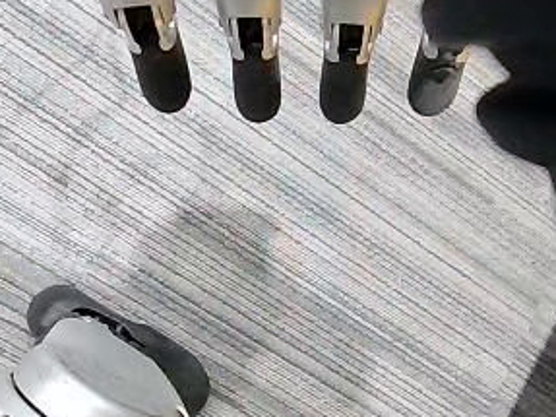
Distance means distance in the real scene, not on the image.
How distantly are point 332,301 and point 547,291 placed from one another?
0.846 ft

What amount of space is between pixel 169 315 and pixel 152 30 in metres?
0.447

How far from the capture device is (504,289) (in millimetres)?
642

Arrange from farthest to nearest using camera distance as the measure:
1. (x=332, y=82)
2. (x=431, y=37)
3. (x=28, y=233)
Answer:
(x=28, y=233), (x=332, y=82), (x=431, y=37)

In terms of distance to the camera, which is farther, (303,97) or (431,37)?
(303,97)

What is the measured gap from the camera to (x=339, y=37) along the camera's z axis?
0.161 meters

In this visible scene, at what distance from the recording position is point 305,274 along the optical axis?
0.595 m

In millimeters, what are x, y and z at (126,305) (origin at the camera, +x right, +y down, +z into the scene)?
(-140, 91, 561)

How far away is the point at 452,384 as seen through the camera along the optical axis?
0.622m

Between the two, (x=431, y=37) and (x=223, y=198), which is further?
(x=223, y=198)

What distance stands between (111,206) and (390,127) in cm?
29.7

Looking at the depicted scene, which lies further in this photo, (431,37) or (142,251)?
(142,251)

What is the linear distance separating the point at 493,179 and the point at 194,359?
0.376 metres

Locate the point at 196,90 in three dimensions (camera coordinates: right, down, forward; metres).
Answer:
(-0.079, -0.117, 0.585)

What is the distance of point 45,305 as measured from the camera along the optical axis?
0.532 meters

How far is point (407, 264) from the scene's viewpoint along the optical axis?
2.031 feet

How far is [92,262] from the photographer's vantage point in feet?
1.828

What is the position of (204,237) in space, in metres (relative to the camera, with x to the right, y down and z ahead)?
(-0.070, 0.028, 0.578)

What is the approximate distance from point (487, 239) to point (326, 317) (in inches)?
8.02

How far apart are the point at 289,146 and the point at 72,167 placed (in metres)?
0.208

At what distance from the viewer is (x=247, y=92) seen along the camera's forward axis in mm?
189

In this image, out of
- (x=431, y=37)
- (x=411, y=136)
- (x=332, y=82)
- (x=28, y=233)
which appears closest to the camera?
(x=431, y=37)

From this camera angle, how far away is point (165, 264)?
56.9 cm
